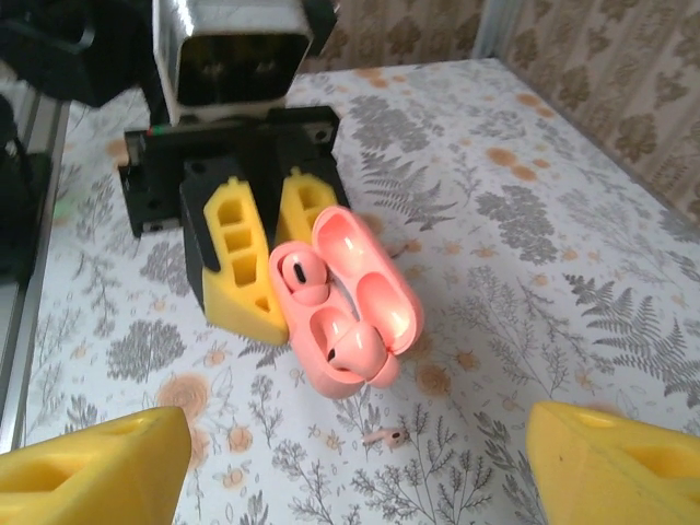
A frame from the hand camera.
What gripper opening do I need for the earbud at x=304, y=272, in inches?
0.6 in wide.
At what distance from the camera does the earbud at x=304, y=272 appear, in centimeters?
The depth is 15.1 cm.
